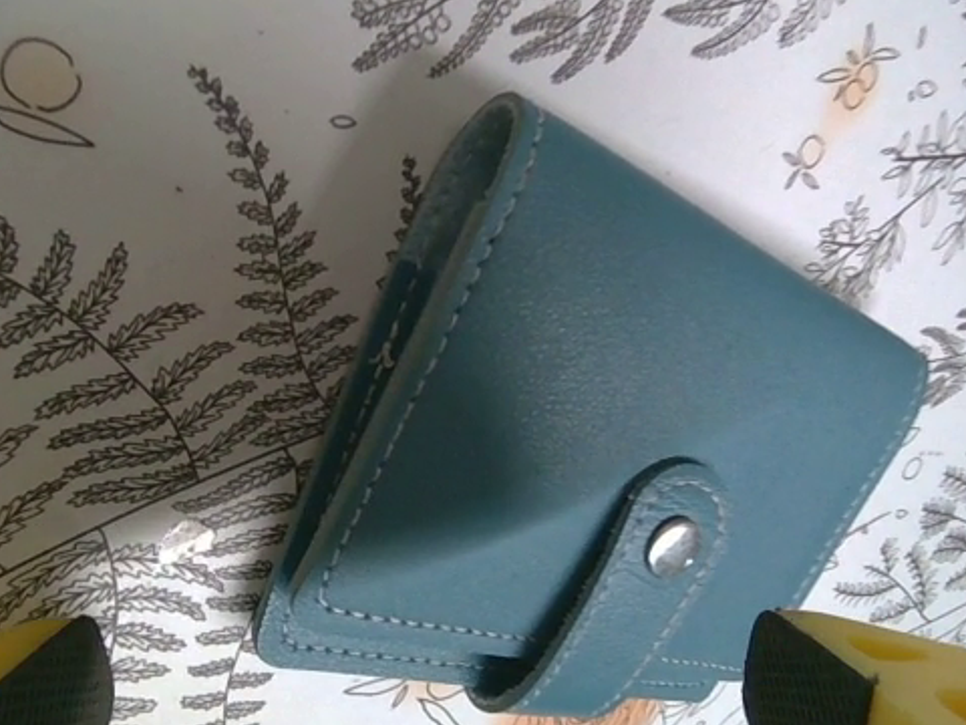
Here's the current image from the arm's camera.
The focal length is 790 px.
The off-center distance of the card holder near (606, 444) from the gripper centerline is 1.0 in right.
The distance between the camera and the card holder near (606, 444) comes out to 4.3 in.
